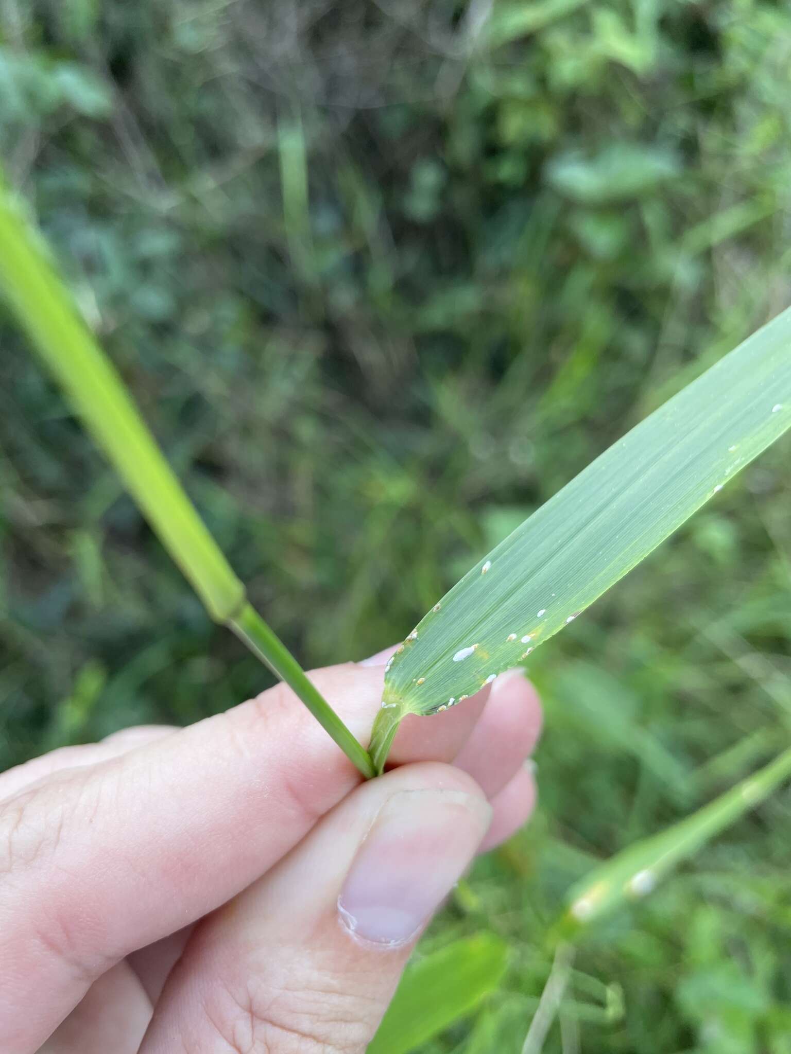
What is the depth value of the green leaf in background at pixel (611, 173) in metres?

around 0.313 metres

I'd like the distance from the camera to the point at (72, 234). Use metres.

around 0.307 metres

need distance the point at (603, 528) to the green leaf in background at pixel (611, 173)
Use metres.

around 0.229 metres

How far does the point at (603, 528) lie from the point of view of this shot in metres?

around 0.132 metres

